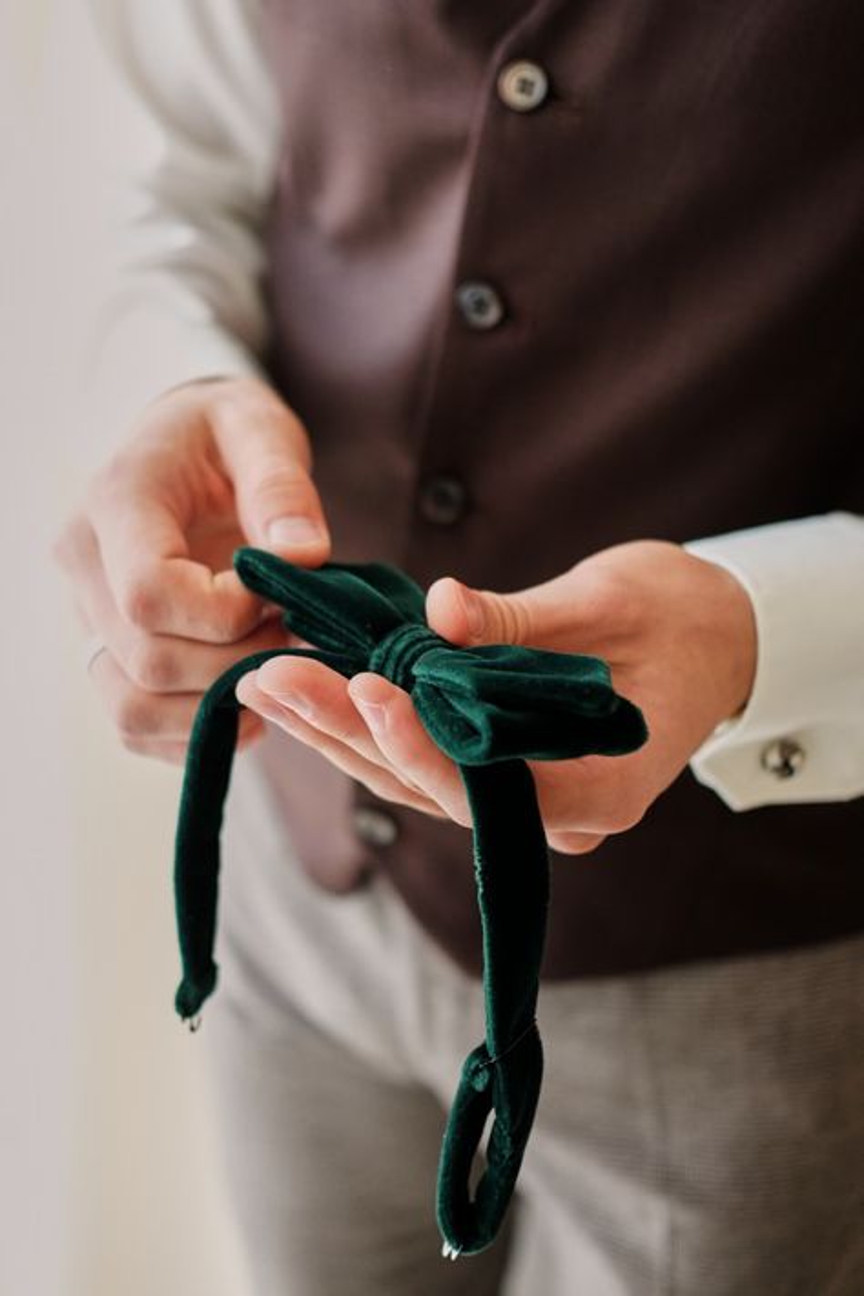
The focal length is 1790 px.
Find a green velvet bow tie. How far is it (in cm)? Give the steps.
Position in the image: (504, 817)
Endpoints: (372, 565), (493, 1238)
Size in pixels = √((493 − 372)² + (1238 − 565)²) = 684 px
Actual size ≈ 18.0 cm
Depth = focal length × actual size / size in pixels = 1790 × 18.0 / 684 = 47.1 cm
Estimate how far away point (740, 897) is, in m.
0.629
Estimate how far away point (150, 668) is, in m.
0.557
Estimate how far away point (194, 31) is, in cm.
67.8
